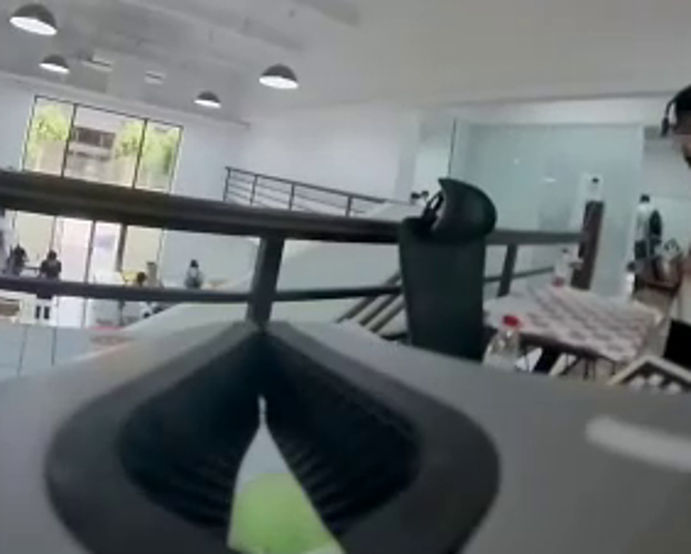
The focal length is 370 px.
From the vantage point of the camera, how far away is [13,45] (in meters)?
3.337

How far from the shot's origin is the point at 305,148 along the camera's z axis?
5407 mm

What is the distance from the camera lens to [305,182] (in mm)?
5447

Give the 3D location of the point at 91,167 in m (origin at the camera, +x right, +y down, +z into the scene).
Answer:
(-3.947, -1.494, 4.747)

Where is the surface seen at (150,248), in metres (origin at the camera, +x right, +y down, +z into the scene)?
(-3.272, -0.327, 5.821)

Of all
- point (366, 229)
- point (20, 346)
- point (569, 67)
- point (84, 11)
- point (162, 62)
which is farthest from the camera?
point (162, 62)

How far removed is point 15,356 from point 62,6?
228.48 inches

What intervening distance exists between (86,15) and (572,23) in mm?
6154

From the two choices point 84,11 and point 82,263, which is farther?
point 82,263

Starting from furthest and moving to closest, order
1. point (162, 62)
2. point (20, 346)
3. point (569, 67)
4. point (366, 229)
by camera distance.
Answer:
point (162, 62)
point (569, 67)
point (366, 229)
point (20, 346)

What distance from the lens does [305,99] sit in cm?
507.0

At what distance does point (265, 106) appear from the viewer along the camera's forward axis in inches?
218.37

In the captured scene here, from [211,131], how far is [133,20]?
2250 mm

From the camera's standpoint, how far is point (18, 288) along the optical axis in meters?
0.592

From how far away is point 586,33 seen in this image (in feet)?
8.878

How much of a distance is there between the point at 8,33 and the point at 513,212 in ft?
26.481

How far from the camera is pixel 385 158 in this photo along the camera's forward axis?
4.855 meters

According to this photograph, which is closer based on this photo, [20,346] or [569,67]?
[20,346]

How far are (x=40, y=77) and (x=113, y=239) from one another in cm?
300.3

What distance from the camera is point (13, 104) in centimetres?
378.1

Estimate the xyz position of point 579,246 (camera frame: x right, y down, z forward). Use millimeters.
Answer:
(1916, -141, 2999)

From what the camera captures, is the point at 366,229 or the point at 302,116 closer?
the point at 366,229

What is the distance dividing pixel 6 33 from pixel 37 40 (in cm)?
54.6
